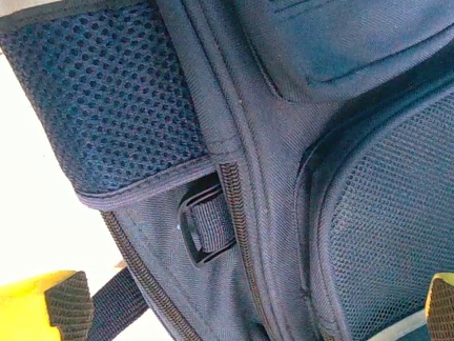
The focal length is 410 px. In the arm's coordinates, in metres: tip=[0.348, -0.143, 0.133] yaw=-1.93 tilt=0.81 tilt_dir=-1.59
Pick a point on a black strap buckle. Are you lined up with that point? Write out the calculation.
Black strap buckle: pixel (203, 222)
Where the gripper would land if lowered straight down: (122, 212)
Offset right in the picture ≈ 0.027 m
Offset up in the picture ≈ -0.009 m
Picture right, in the arm's axes = (cos(yaw), sin(yaw)) = (cos(-1.93), sin(-1.93)) = (-0.352, -0.936)
Picture up, in the arm's axes = (-sin(yaw), cos(yaw)) = (0.936, -0.352)
Move = offset right × picture right + offset up × picture up = 0.027 × (-0.352, -0.936) + (-0.009) × (0.936, -0.352) = (-0.018, -0.022) m
Goal = tip + move = (0.348, -0.143) + (-0.018, -0.022) = (0.330, -0.165) m
Length of the move = √((-0.018)² + (-0.022)²) = 0.028 m
Lined up (within 0.02 m)? 0.028 ≥ 0.02, so no
